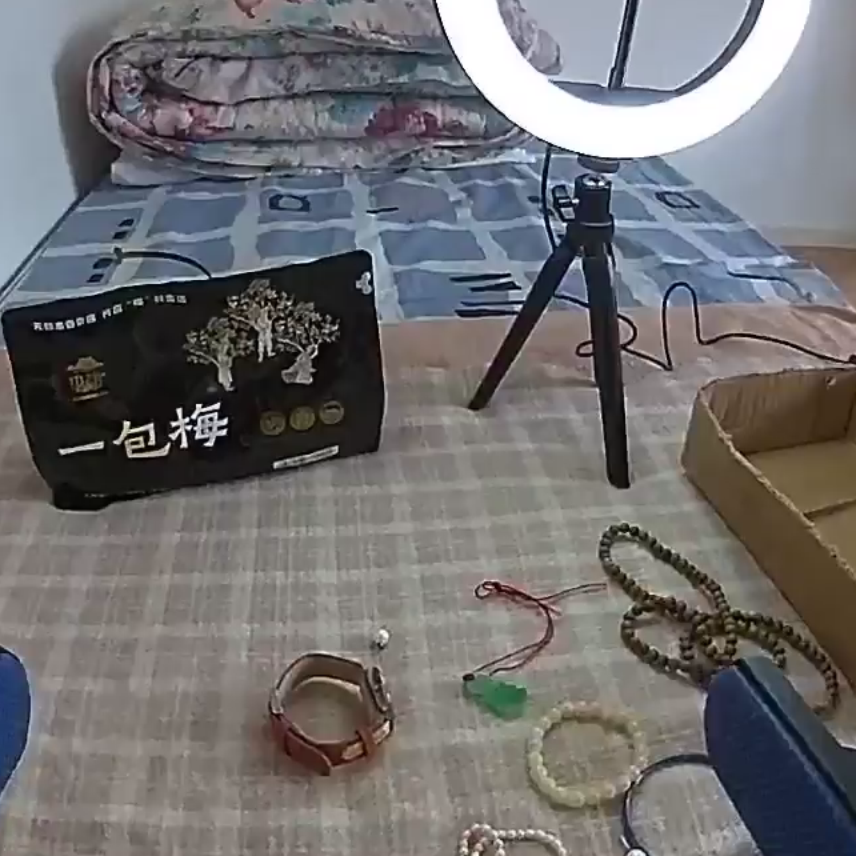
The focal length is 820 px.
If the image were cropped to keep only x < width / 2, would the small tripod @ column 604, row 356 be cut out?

yes

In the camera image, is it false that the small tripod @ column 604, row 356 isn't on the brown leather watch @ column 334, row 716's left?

no

